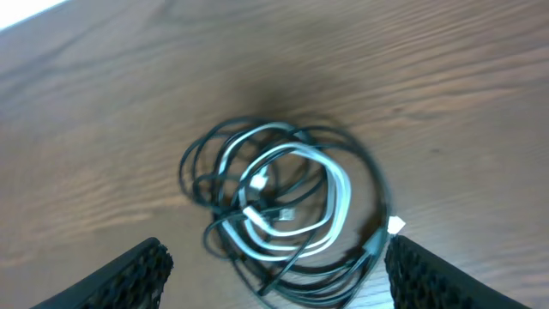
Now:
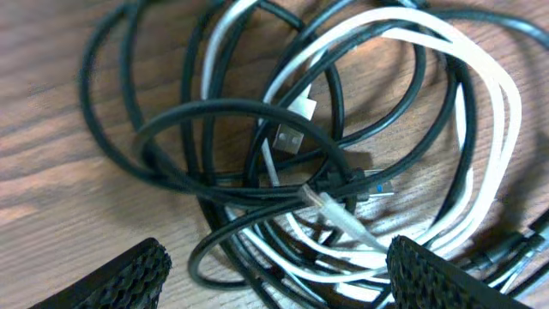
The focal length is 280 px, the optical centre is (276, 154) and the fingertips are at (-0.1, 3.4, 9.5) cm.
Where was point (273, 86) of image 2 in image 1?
[247, 170]
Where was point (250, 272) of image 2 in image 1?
[228, 250]
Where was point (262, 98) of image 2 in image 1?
[242, 174]
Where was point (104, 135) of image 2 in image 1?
[184, 185]
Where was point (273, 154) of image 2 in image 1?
[247, 198]
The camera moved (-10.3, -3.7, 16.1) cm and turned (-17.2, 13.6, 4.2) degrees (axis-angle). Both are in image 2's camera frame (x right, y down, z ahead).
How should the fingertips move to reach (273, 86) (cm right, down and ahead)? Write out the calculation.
Same point in image 1: (247, 170)
Lens distortion: small
With the camera's turn undone = (247, 170) rotated by (17.2, -13.6, -4.2) degrees = (173, 88)
Disparity in x = 173 − 273 = -100 px
Pixels from centre = 173 − 276 = -103 px
Depth = (focal length × move right − pixels from centre × move ahead) / disparity = (280 × (-10.3) − (-103) × 16.1) / (-100) = (-2884 − (-1658.3)) / (-100) = -1225.7 / (-100) = 12.3 cm
Right of the camera = (x − centre x) × depth / focal length = (273 − 276) × 12.3 / 280 = -0.1 cm
Down from the camera = (y − centre y) × depth / focal length = (86 − 154) × 12.3 / 280 = -3.0 cm
From the fingertips = (right, down, depth) − fingertips = (-0.1, -3.0, 12.3) − (-0.1, 3.4, 9.5) = (0.0, -6.4, 2.8) cm
Would closing now pinch that exact spot? no
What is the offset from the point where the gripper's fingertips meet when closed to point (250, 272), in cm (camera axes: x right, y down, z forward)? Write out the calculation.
Same point in image 1: (228, 250)
Lens distortion: small
With the camera's turn undone = (228, 250) rotated by (17.2, -13.6, -4.2) degrees = (164, 171)
Disparity in y = 171 − 272 = -101 px
Pixels from centre = 171 − 154 = 17 px
Depth = (focal length × move down − pixels from centre × move ahead) / disparity = (280 × (-3.7) − 17 × 16.1) / (-101) = (-1036 − 273.7) / (-101) = -1309.7 / (-101) = 13.0 cm
Right of the camera = (x − centre x) × depth / focal length = (250 − 276) × 13.0 / 280 = -1.2 cm
Down from the camera = (y − centre y) × depth / focal length = (272 − 154) × 13.0 / 280 = 5.5 cm
From the fingertips = (right, down, depth) − fingertips = (-1.2, 5.5, 13.0) − (-0.1, 3.4, 9.5) = (-1.1, 2.1, 3.5) cm
Would closing now pinch that exact spot? no
